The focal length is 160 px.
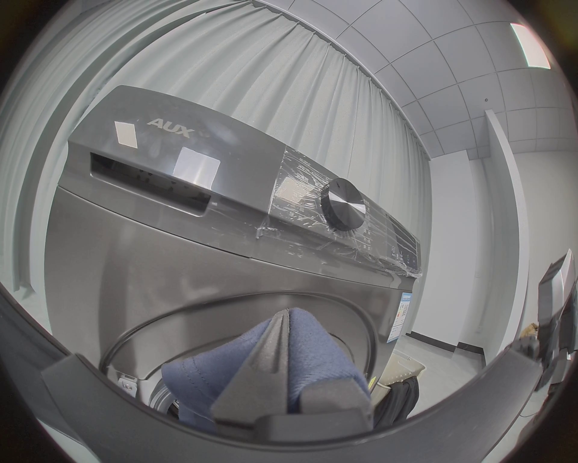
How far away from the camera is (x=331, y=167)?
922 millimetres

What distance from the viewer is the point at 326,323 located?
0.179 m

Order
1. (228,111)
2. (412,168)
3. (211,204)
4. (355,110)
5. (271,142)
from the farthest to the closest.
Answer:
(412,168), (355,110), (228,111), (271,142), (211,204)

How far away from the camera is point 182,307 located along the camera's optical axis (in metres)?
0.106

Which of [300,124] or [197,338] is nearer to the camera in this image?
[197,338]

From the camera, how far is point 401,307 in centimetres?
26.0

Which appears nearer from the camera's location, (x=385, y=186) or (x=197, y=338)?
(x=197, y=338)

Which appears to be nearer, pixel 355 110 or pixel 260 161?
pixel 260 161

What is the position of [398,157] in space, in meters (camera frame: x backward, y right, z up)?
(-1.409, 1.223, 0.801)

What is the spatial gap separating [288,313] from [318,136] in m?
1.047

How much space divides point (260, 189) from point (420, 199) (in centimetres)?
238.8

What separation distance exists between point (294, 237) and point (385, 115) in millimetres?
2134

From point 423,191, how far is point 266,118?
7.556ft

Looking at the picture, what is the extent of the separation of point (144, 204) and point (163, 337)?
4.66 inches

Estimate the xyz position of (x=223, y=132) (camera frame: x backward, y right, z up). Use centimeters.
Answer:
(-12.1, -5.8, 8.8)

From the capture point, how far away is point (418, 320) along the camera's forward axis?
1.609 m

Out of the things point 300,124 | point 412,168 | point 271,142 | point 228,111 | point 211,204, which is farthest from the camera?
point 412,168

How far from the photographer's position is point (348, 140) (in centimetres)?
101.7

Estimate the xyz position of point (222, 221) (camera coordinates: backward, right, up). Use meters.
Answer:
(-0.119, -0.052, 0.007)

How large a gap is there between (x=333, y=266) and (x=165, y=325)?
17.7 centimetres

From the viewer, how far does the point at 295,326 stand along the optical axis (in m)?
0.069

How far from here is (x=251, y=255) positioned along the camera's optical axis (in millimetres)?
129

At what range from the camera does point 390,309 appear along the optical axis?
23.8 cm
